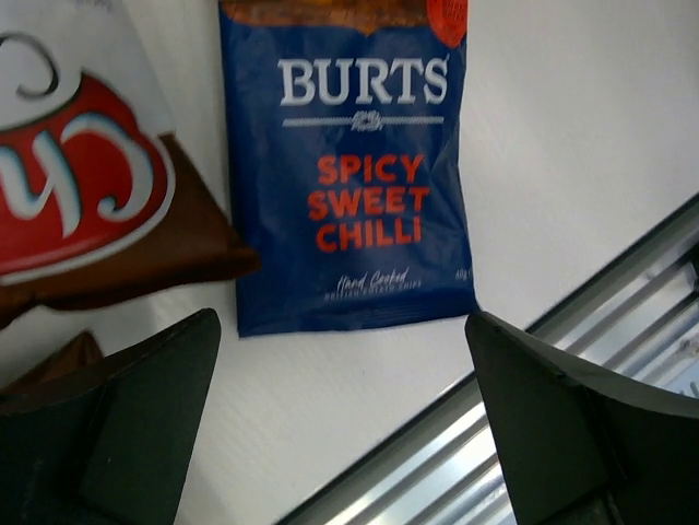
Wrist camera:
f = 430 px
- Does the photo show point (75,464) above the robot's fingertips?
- No.
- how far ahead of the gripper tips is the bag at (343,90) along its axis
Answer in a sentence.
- The bag at (343,90) lies ahead of the gripper tips, along the gripper axis, by 103 millimetres.
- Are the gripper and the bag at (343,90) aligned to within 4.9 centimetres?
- yes
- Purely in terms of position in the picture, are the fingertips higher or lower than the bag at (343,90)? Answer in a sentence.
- In the picture, the fingertips appear lower than the bag at (343,90).
